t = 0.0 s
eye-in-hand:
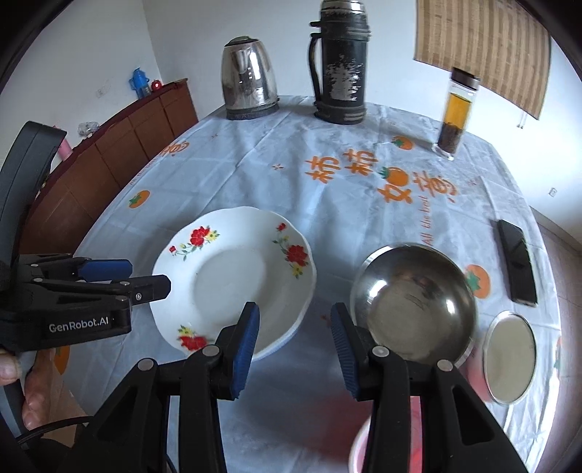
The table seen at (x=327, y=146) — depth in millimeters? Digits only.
413
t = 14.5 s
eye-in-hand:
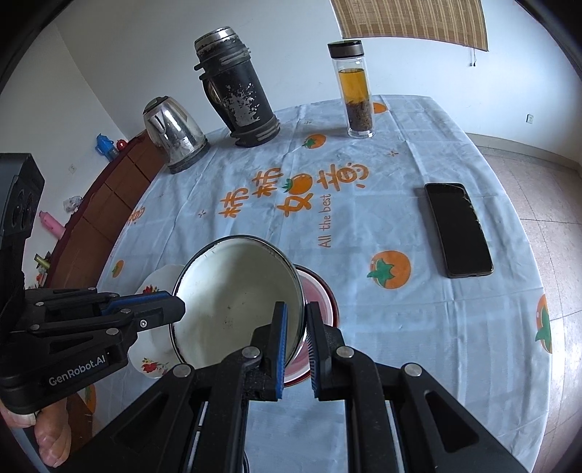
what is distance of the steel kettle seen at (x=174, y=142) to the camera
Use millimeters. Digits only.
547
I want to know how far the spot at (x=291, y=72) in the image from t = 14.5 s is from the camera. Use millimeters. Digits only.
1306
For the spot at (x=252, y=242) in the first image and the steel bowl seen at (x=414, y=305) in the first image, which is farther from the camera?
spot at (x=252, y=242) in the first image
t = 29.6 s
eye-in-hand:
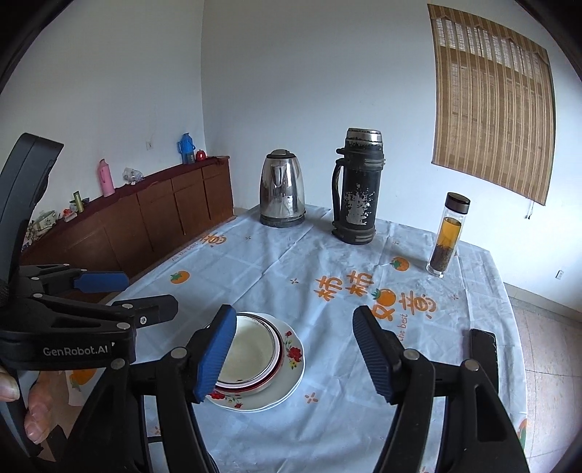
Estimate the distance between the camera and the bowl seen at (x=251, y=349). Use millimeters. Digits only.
313
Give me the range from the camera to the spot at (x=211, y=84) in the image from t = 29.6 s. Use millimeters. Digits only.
2044
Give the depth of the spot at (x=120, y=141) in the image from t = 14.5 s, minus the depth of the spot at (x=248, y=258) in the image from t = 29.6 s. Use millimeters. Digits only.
1108
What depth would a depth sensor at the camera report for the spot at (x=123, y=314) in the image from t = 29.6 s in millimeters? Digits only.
91
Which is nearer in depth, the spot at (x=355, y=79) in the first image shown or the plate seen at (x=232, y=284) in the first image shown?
plate seen at (x=232, y=284) in the first image shown
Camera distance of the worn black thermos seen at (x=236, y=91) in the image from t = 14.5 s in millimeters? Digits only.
403
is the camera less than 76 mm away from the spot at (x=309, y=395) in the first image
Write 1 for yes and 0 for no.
0
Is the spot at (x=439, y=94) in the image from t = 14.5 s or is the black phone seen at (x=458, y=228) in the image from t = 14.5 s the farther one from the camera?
spot at (x=439, y=94) in the image from t = 14.5 s
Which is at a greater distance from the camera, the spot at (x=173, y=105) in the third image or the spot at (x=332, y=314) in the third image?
spot at (x=173, y=105) in the third image
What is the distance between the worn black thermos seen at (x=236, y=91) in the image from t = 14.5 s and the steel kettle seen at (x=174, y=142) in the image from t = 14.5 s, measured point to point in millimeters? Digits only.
272
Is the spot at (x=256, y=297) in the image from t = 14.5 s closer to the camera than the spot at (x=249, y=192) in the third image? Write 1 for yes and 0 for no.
1
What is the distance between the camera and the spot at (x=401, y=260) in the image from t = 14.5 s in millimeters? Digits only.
262
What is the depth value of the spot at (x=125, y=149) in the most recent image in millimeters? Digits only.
1659
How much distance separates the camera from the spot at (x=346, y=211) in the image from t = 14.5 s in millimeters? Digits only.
329
